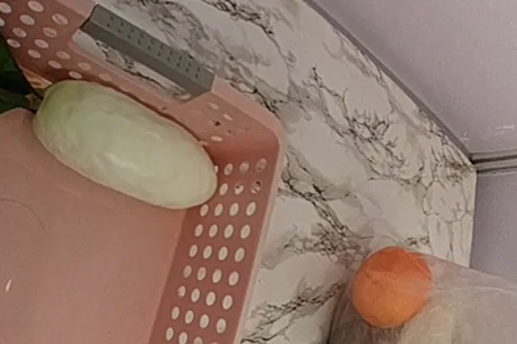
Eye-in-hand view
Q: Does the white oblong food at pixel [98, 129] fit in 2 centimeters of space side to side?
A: No
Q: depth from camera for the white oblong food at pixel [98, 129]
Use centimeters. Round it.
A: About 25 centimeters.
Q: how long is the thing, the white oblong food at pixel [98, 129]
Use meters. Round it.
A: Around 0.12 meters, longest side.
